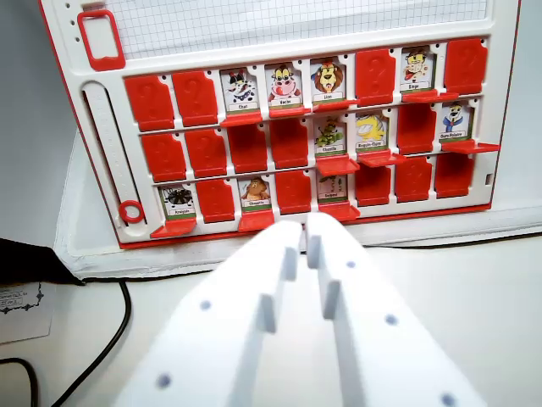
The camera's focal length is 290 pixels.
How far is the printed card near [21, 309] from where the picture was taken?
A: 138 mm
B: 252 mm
B
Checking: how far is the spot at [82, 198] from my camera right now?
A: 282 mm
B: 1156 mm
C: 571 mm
A
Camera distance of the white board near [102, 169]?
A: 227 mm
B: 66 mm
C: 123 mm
A
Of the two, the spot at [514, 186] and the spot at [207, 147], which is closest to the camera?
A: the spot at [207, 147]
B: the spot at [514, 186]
A
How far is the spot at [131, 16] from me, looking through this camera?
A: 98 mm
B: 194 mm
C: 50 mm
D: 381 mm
B
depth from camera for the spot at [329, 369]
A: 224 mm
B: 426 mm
A
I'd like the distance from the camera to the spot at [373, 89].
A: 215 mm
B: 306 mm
A
